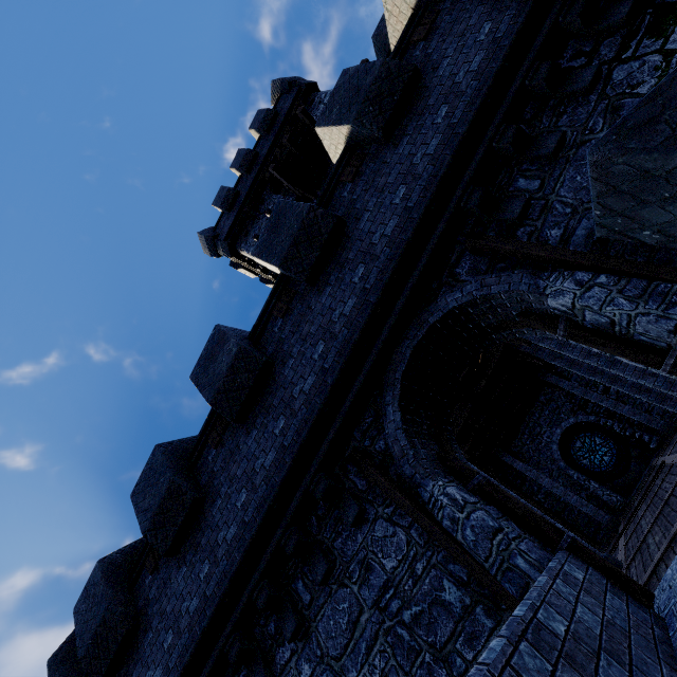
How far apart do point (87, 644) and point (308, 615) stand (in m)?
5.40

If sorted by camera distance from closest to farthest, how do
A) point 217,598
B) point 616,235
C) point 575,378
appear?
1. point 616,235
2. point 217,598
3. point 575,378

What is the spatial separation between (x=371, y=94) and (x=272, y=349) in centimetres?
513

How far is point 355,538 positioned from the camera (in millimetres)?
5023

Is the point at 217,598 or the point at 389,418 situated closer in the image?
the point at 389,418

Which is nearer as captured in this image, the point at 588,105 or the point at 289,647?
the point at 588,105

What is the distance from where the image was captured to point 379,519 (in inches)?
192

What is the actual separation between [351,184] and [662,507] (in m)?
9.52

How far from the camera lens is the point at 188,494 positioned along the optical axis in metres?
6.54

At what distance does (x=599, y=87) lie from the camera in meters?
4.68

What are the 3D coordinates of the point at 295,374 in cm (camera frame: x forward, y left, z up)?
(611, 77, -66)

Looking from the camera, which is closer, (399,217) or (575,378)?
(399,217)

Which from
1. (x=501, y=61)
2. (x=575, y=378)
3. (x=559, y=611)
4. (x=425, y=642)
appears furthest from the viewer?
(x=575, y=378)

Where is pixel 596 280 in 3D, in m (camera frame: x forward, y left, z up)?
(3.88, -2.95, 0.66)

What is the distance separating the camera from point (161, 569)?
6.94m

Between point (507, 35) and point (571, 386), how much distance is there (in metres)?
16.0

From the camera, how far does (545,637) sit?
217 centimetres

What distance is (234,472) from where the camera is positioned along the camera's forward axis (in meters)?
6.39

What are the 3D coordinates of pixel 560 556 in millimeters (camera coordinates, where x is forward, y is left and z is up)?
(3768, -2467, -2431)

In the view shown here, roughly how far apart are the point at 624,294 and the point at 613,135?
1.83 metres

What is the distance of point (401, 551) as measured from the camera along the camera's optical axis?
15.0 ft

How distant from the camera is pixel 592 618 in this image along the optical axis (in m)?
2.75

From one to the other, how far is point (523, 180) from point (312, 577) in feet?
22.4
